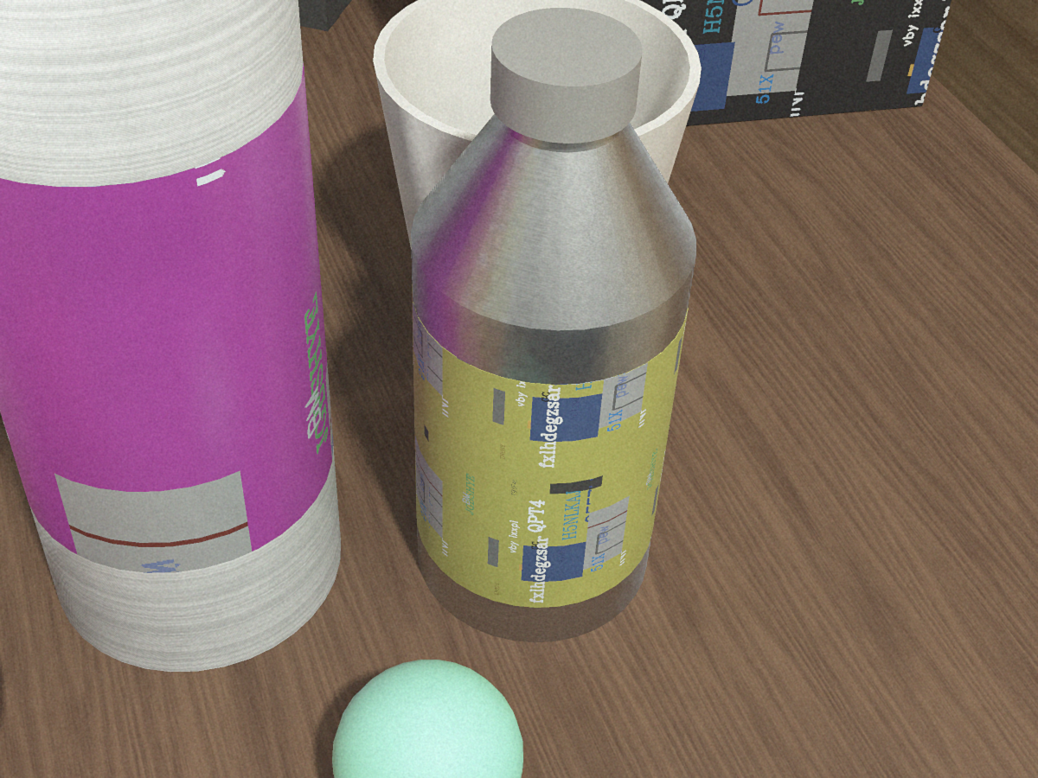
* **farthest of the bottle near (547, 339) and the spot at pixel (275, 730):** The spot at pixel (275, 730).
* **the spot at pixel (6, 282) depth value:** 27.2 cm.
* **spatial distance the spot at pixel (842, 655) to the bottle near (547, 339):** 13.4 cm.
